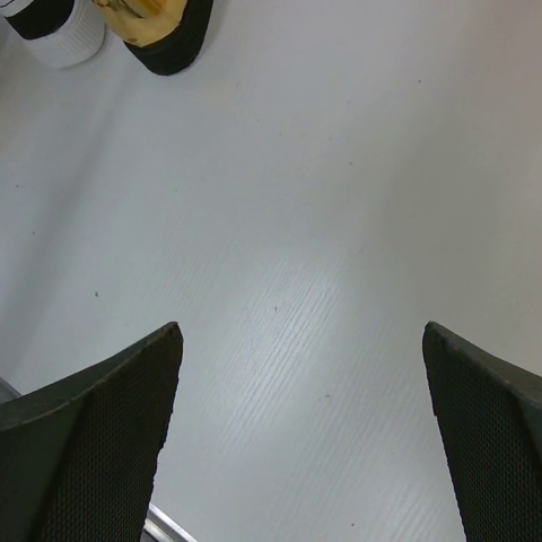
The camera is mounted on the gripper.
Give the straight-line distance between the gold shoe seen at <162, 31> and the tool tip. Tell me briefly.
=> About 354 mm.
